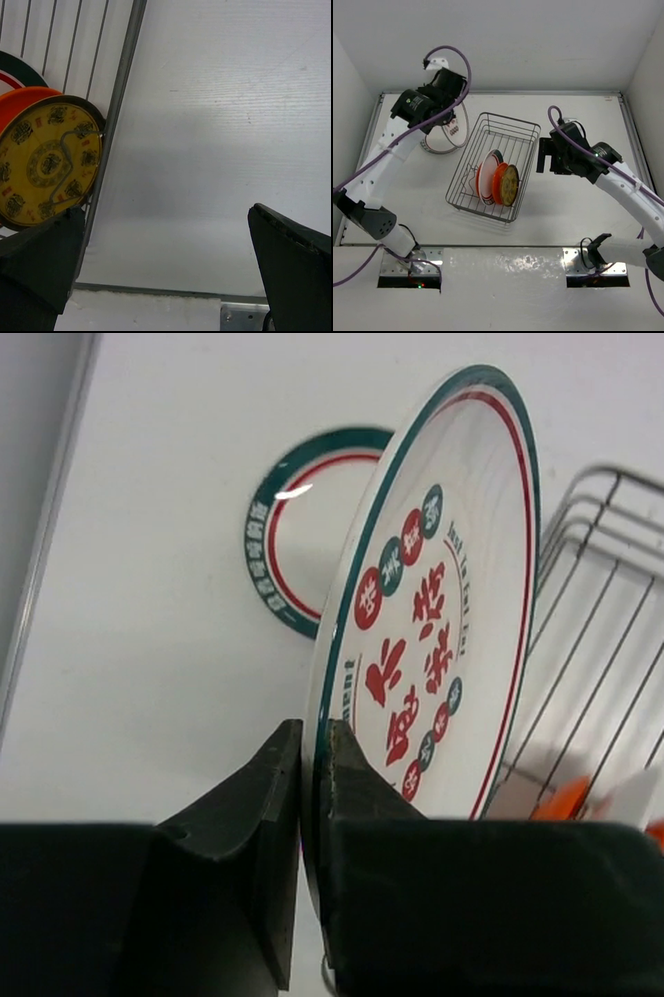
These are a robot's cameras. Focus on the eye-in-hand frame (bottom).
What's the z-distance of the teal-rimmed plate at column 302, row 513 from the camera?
50.0 cm.
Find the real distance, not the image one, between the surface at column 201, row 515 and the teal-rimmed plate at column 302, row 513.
10.0 cm.
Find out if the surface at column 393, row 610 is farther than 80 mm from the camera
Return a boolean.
True
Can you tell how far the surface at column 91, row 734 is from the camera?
51.7 cm.
